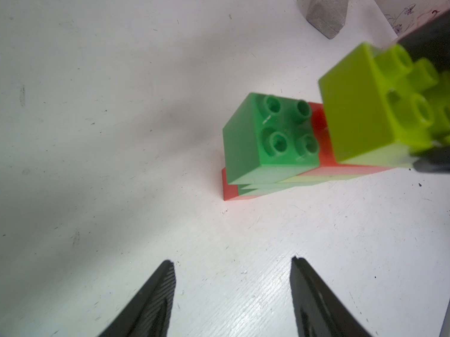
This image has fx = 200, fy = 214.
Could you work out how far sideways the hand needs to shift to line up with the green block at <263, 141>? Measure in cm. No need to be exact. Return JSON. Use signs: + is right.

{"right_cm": 1}

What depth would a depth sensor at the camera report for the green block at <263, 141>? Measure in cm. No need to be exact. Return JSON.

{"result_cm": 8}

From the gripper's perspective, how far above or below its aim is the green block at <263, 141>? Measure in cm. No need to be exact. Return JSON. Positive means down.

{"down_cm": -6}

